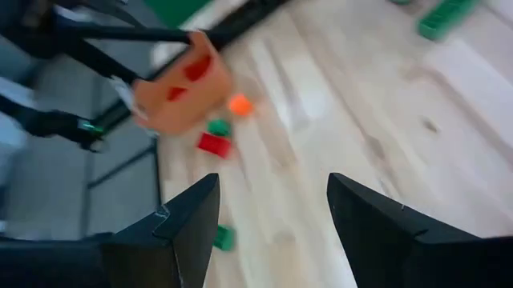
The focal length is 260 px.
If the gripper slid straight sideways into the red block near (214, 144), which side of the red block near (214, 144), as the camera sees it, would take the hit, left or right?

right

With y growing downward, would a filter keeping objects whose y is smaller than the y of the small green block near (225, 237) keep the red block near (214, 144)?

yes

